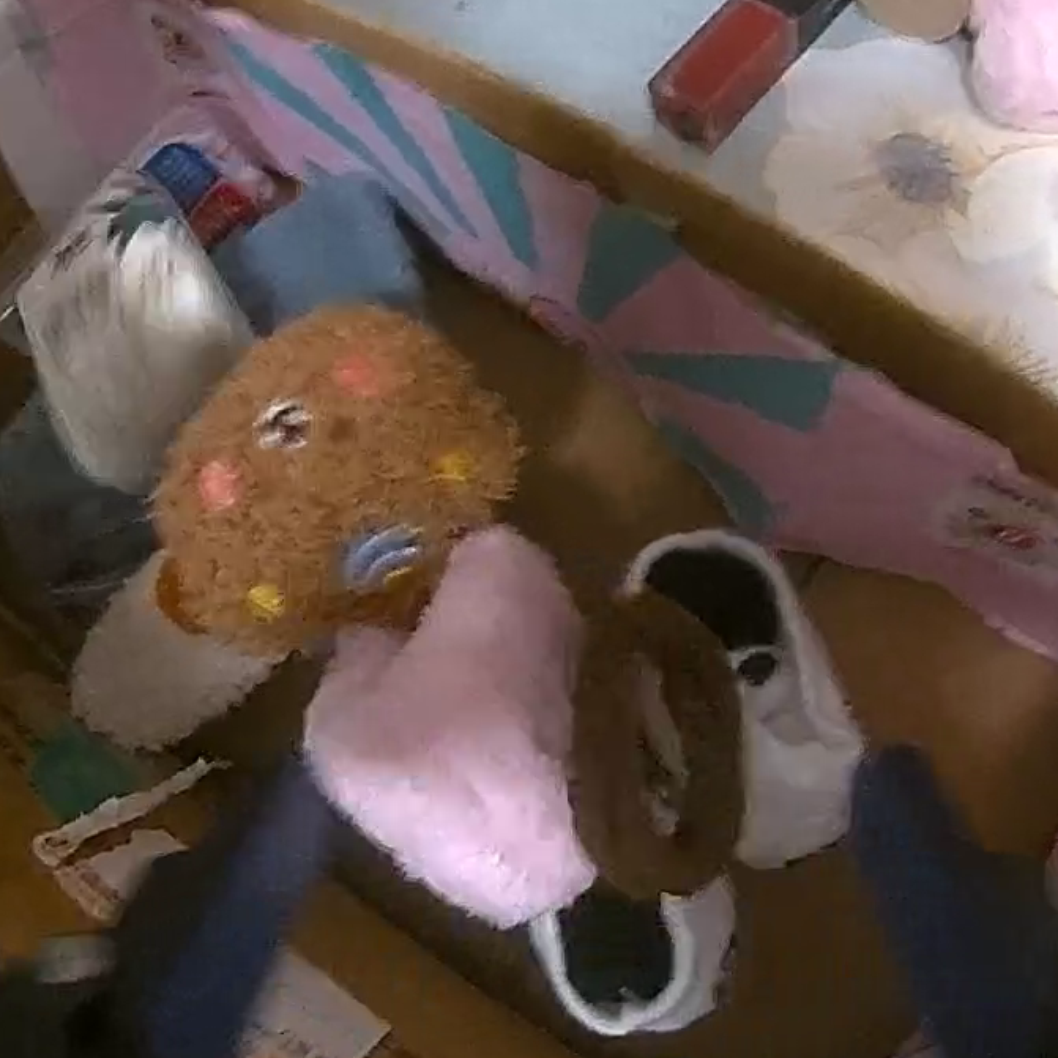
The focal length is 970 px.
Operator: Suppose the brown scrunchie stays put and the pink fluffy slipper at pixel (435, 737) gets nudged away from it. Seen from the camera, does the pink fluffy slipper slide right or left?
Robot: Left.
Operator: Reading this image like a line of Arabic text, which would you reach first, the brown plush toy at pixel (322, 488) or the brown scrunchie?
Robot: The brown scrunchie.
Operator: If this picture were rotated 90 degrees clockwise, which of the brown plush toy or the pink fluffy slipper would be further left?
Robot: The pink fluffy slipper.
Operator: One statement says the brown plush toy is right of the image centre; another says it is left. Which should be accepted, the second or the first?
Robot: The second.
